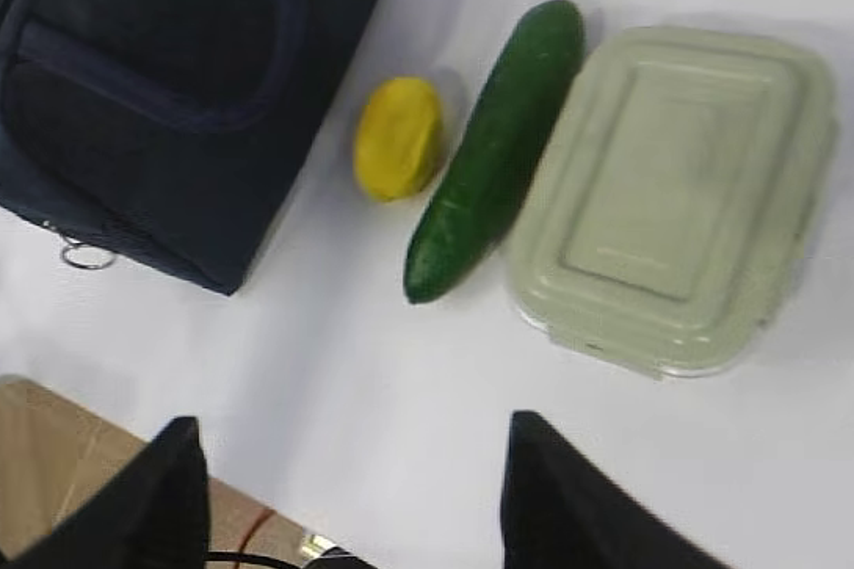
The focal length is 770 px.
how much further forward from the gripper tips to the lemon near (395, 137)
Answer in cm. Estimated 29.9 cm.
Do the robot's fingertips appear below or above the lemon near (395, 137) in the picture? In the picture, the robot's fingertips are below the lemon near (395, 137).
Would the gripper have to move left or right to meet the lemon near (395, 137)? Should be right.
